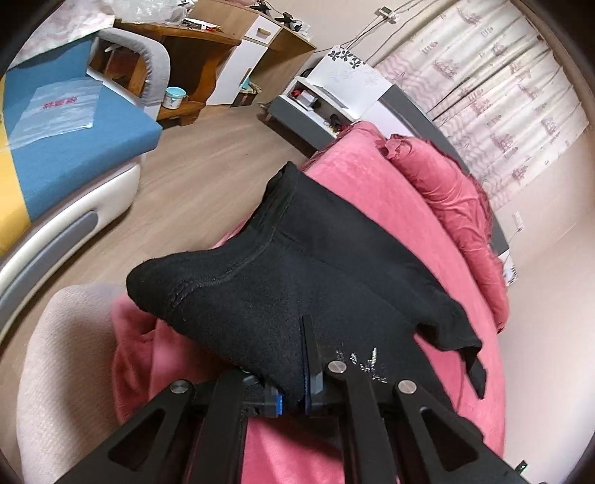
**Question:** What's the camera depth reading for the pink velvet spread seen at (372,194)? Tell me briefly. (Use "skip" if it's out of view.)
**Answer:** Roughly 57.8 cm from the viewpoint.

